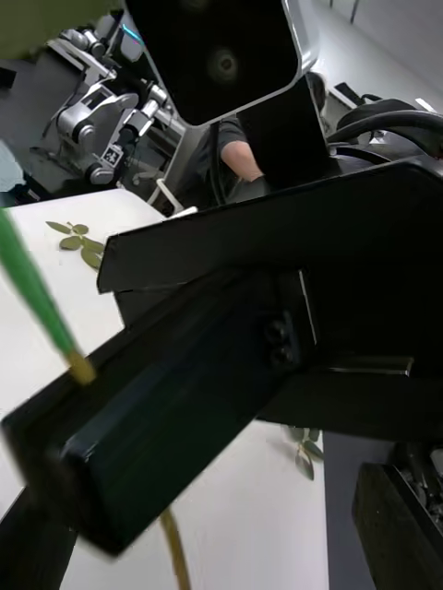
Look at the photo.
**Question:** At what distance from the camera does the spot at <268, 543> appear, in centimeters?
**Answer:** 43.8

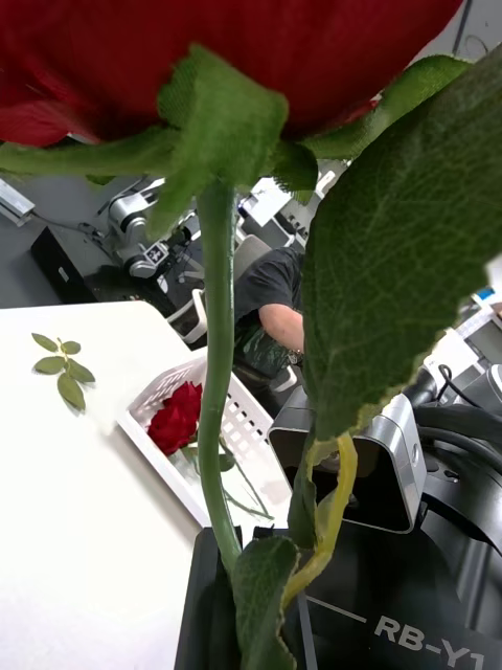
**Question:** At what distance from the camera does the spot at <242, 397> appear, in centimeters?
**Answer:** 86.3

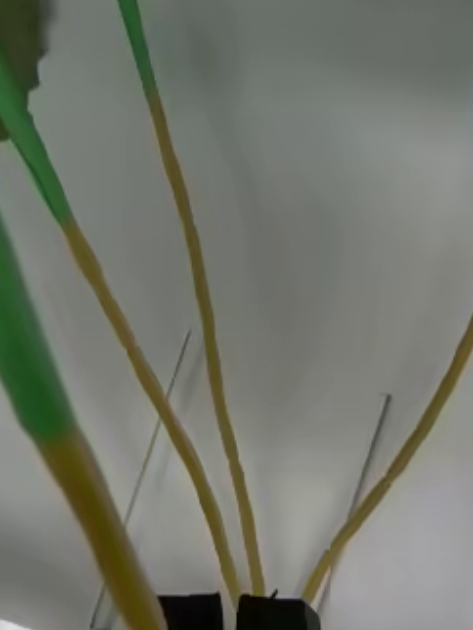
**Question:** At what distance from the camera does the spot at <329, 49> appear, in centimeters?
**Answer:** 18.3

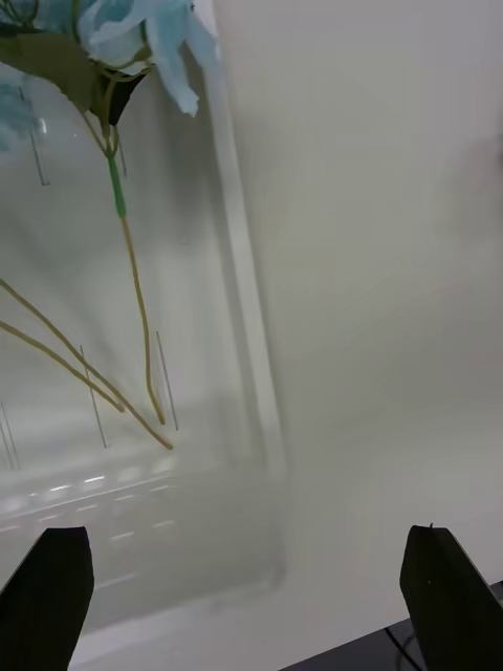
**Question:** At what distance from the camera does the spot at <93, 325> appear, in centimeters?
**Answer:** 27.7

